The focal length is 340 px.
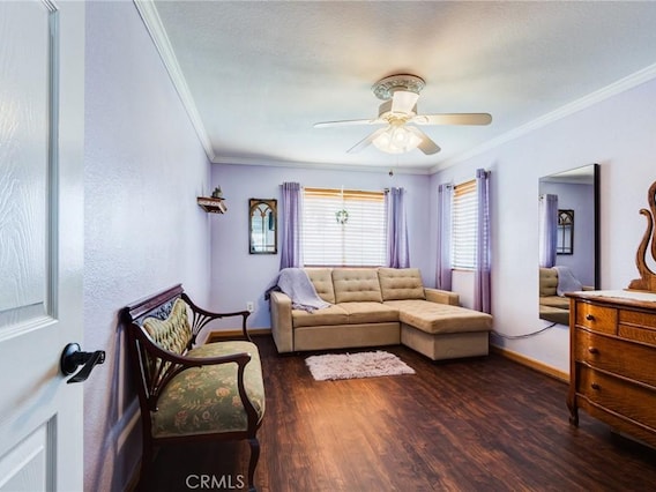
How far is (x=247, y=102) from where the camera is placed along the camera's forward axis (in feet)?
9.70

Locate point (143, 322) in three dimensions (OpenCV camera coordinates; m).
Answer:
(-0.94, 0.39, 1.79)

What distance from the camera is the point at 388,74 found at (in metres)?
2.42

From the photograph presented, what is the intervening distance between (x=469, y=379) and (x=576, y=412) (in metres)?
0.93

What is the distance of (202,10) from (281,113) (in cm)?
135

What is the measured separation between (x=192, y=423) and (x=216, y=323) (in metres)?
3.08

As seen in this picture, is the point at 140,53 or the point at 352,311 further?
the point at 352,311

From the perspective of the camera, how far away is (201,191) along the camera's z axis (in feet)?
12.6

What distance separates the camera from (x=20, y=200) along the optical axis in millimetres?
662

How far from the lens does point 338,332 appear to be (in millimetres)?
3946

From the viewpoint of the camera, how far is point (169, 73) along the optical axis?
7.80 feet

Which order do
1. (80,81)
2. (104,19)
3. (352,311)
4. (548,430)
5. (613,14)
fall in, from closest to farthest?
1. (80,81)
2. (104,19)
3. (613,14)
4. (548,430)
5. (352,311)

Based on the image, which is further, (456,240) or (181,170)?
(456,240)

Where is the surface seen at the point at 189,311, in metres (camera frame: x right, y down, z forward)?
(-1.28, 0.61, 3.22)

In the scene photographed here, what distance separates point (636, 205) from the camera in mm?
2426

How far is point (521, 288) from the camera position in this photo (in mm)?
3489

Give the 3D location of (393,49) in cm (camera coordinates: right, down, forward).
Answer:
(42, -124, 212)

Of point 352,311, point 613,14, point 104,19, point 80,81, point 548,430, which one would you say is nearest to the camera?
point 80,81

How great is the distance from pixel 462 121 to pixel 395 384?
224 centimetres

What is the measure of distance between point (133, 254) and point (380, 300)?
345cm

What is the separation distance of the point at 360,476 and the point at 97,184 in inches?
73.1

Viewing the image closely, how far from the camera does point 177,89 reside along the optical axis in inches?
103

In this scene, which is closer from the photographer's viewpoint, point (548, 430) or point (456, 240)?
point (548, 430)
